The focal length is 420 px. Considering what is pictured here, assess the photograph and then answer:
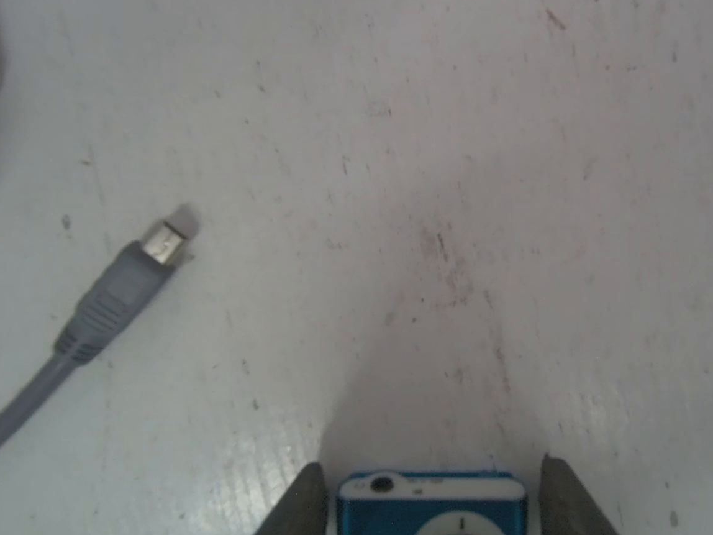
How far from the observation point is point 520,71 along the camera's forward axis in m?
0.09

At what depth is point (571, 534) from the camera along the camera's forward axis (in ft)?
0.22

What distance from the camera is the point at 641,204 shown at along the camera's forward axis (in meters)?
0.09

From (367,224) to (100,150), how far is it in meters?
0.06

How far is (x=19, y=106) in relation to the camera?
101 millimetres

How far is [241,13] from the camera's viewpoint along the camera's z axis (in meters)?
0.09

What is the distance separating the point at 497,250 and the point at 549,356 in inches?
1.01

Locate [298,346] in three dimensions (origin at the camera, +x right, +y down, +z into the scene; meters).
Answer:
(-0.013, 0.017, 0.100)

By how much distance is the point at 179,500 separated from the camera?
10.6 centimetres

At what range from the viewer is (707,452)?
0.294ft

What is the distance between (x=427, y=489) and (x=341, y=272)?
0.05 metres

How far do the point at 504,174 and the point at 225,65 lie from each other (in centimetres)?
6.6

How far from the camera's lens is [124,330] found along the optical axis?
0.10m

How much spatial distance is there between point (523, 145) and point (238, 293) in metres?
0.07

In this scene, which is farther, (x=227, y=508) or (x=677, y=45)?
(x=227, y=508)

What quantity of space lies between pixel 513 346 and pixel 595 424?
0.03 m

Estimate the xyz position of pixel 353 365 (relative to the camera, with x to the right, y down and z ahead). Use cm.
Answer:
(0.0, 2.1, 9.9)

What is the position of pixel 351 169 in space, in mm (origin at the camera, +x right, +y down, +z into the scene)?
(-1, -21, 94)

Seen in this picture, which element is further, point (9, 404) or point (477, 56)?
point (9, 404)

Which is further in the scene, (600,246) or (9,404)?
(9,404)

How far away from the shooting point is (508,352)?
94mm
